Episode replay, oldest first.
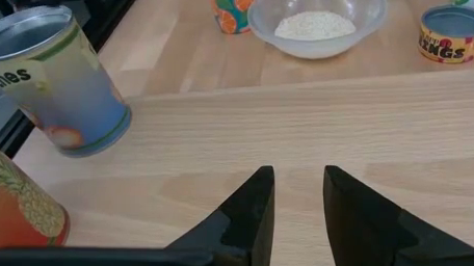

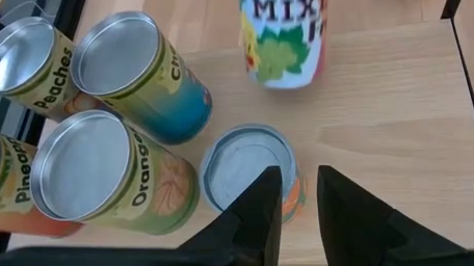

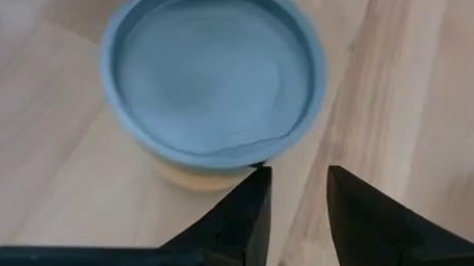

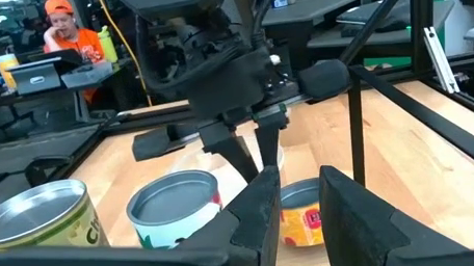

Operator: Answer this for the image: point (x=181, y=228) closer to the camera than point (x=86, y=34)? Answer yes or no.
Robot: yes
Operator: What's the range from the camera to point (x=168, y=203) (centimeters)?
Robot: 25.6
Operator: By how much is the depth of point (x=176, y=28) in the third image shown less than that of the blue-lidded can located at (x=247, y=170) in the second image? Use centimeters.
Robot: 13.0
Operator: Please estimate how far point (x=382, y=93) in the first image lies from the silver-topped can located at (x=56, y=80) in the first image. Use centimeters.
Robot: 23.7
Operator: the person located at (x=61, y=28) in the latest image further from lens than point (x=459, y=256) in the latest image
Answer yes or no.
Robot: yes
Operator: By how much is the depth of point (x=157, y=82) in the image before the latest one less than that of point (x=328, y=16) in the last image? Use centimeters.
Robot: 96.2
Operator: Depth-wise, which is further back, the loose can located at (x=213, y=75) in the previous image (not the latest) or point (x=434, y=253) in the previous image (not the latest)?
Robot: loose can located at (x=213, y=75) in the previous image (not the latest)
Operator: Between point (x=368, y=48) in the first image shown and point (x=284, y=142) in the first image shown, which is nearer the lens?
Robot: point (x=284, y=142) in the first image shown
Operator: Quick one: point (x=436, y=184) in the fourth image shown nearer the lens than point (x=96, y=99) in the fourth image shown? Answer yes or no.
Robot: yes
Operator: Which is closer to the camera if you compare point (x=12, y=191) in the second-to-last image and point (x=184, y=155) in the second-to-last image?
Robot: point (x=184, y=155) in the second-to-last image
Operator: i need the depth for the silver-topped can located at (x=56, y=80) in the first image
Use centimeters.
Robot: 22.4
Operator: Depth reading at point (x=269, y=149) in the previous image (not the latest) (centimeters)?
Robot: 9.3
